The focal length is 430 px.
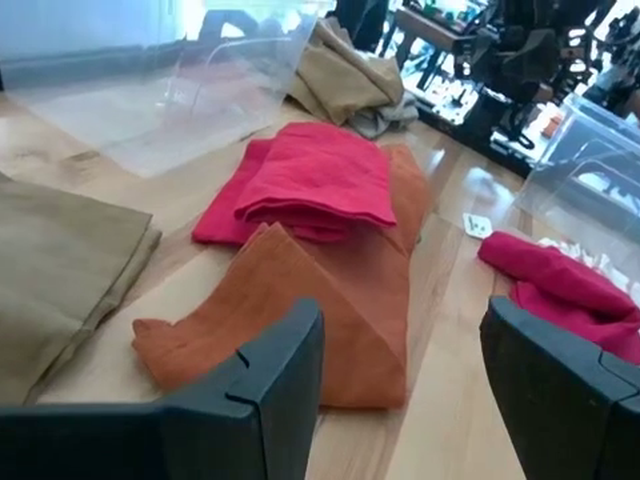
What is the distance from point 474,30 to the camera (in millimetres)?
591

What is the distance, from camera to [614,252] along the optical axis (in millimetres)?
545

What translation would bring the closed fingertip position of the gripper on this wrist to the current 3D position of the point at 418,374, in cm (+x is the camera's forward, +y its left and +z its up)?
(18.4, -4.7, -7.2)

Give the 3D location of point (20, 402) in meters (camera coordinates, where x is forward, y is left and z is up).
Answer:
(0.192, 0.125, -0.068)

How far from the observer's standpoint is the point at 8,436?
0.127 ft

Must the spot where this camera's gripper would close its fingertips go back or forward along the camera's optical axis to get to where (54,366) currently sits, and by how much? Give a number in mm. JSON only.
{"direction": "forward", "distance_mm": 97}

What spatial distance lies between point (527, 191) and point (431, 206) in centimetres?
18.7

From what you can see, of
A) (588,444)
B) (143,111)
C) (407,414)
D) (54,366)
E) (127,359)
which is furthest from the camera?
(143,111)

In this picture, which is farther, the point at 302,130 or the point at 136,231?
the point at 302,130

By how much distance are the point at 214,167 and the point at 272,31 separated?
0.438 ft

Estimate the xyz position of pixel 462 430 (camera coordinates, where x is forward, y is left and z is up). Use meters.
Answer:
(0.267, -0.091, -0.122)

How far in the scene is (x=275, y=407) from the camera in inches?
2.61

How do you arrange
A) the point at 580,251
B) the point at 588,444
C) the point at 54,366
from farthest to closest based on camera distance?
the point at 580,251 > the point at 54,366 > the point at 588,444

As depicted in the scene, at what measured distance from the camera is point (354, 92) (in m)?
0.58

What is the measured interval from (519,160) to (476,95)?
131 millimetres

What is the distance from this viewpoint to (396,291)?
12.59 inches

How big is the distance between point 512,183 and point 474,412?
1.576 ft

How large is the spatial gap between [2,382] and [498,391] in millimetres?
199

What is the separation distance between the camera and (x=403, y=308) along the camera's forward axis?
1.019ft

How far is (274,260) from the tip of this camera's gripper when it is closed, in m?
0.15

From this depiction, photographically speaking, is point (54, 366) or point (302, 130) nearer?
point (54, 366)

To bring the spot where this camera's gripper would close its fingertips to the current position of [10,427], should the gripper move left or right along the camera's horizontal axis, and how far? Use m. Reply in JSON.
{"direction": "left", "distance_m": 0.047}

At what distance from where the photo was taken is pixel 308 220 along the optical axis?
29.5 centimetres

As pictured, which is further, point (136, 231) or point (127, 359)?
point (136, 231)

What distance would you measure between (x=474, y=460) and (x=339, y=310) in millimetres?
125

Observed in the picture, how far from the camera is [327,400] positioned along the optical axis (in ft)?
0.80

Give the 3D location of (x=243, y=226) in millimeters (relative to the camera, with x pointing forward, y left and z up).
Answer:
(319, 54, 10)
